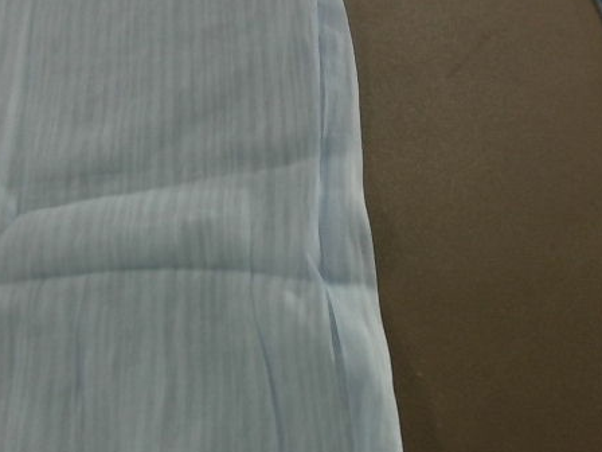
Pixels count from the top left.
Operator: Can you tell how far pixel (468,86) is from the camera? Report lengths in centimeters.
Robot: Approx. 22 centimeters.
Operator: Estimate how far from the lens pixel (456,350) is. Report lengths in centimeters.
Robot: Approx. 19 centimeters.
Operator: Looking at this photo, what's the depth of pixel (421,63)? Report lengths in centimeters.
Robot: Approx. 23 centimeters.
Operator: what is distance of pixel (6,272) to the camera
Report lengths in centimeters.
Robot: Approx. 21 centimeters.
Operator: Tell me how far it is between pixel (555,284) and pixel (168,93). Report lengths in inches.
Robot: Approx. 6 inches.
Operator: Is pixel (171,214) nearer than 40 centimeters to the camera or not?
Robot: Yes.
